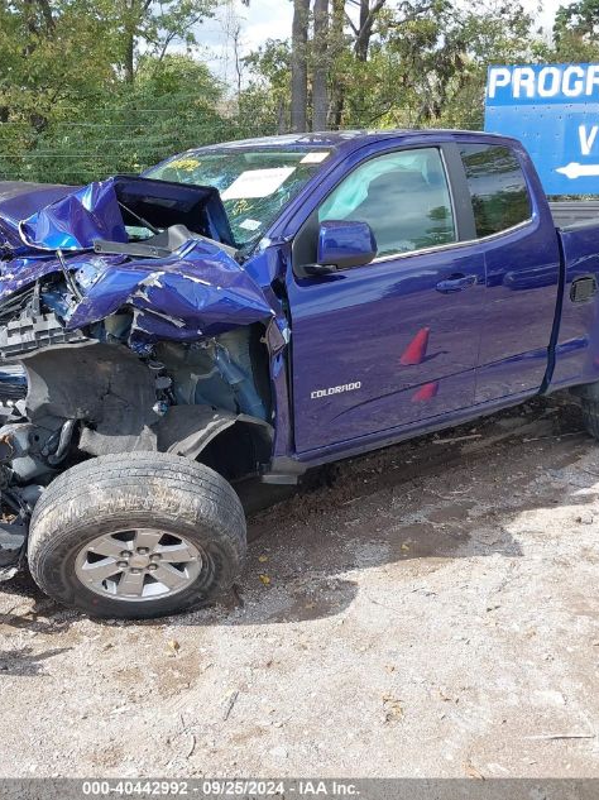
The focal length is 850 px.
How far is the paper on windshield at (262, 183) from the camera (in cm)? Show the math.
Endpoints: (220, 198), (295, 167)
Real span ≈ 39.7 cm
Span in the image = √((295 − 220)² + (198 − 167)²) = 81 px
Distance = focal length × real span / span in the image = 850 × 39.7 / 81 = 416.6 cm
